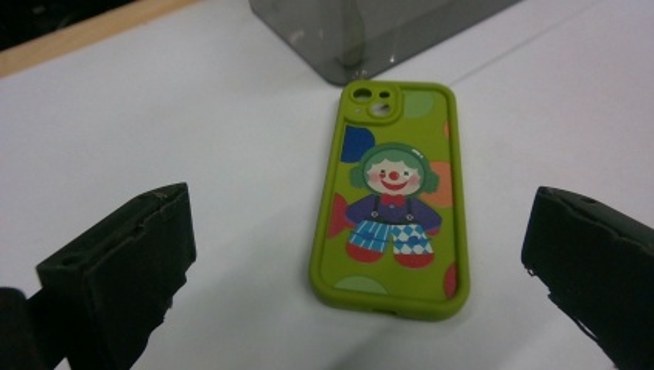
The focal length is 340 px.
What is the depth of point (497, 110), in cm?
22.4
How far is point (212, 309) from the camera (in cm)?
16.9
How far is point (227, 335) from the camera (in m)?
0.162
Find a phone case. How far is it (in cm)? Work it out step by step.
Position in the image: (389, 253)
Edge pixels: (322, 197), (464, 202)
Size in the image = sqrt((464 - 322)^2 + (202 - 197)^2) = 142 px
Real size: about 7.5 cm
Depth = focal length * real size / size in the image = 340 * 7.5 / 142 = 18.0 cm
